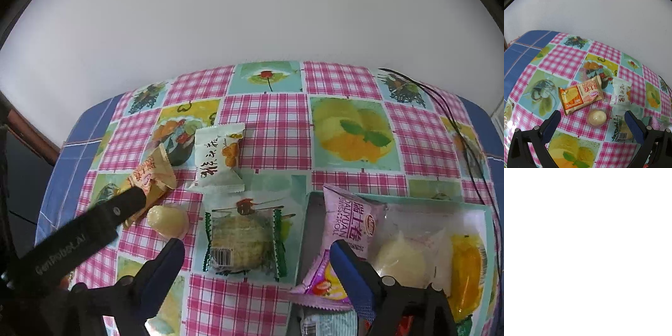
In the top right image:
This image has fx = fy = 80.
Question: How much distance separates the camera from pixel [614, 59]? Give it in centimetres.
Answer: 27.2 centimetres.

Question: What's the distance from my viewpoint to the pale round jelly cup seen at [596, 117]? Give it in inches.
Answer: 5.6 inches.

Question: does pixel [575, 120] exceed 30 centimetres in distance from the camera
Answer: No.

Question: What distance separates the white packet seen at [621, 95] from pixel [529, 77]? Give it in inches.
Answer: 10.4 inches.

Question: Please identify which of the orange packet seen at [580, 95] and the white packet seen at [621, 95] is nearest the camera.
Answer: The orange packet.

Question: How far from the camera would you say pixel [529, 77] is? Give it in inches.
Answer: 7.4 inches.

